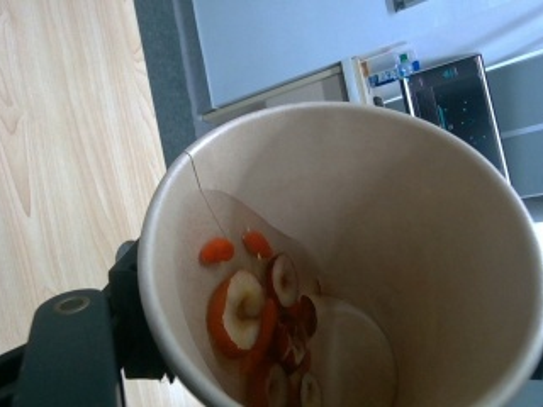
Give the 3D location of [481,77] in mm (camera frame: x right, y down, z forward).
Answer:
(933, -562, 1587)

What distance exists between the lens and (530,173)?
1.787m

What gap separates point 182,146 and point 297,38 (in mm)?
645

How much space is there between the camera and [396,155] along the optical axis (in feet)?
0.324

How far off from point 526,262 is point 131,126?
454 mm

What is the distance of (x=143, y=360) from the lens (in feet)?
0.249

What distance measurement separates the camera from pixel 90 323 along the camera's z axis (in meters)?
0.063

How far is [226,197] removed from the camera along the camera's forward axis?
0.098 m

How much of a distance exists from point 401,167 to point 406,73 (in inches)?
61.73

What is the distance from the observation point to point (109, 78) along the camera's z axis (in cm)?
43.5

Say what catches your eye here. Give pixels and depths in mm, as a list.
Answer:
- paper cup [347,255]: 133 mm

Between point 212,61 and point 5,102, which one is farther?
point 212,61

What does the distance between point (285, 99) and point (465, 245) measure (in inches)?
60.24

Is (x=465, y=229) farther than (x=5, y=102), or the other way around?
(x=5, y=102)

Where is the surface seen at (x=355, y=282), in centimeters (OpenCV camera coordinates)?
(3.2, 3.0, 13.8)

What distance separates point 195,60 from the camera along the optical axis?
1.685 metres

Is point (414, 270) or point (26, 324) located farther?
point (26, 324)

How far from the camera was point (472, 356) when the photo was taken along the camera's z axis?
76 millimetres
